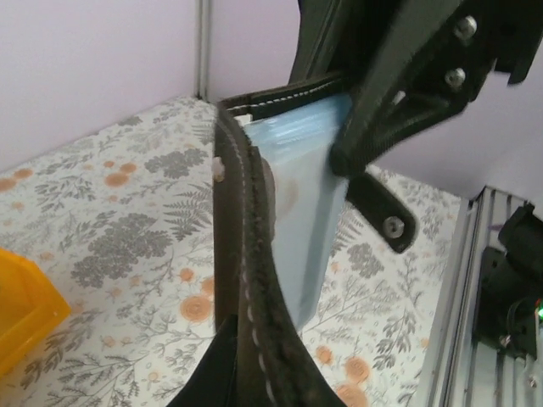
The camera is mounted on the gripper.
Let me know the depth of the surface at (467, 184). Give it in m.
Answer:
Somewhere near 0.796 m.
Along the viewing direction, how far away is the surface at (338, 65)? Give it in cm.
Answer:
14.5 cm or so.
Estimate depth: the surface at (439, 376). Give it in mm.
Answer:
About 433 mm from the camera.
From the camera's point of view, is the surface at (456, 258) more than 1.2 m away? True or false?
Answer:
false
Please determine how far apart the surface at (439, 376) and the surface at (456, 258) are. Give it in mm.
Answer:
They're about 226 mm apart.
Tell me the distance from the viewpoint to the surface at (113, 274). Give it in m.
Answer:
0.474 m or so.
